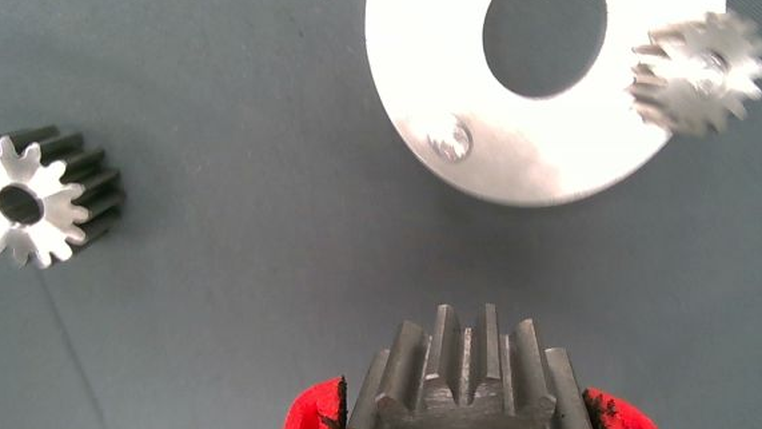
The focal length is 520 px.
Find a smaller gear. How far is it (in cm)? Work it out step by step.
Position in the image: (699, 72)
Opposite edges: (683, 22), (718, 132)
Span in pixels = sqrt((718 - 683)**2 + (132 - 22)**2) = 115 px
True span ~ 4.0 cm
Distance from the camera = focal length * true span / span in pixels = 520 * 4.0 / 115 = 18.1 cm
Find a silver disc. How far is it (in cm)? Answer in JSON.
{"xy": [509, 151], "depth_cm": 21.7}
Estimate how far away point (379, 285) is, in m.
0.248
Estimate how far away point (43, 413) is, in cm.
27.0
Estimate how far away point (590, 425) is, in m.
0.080
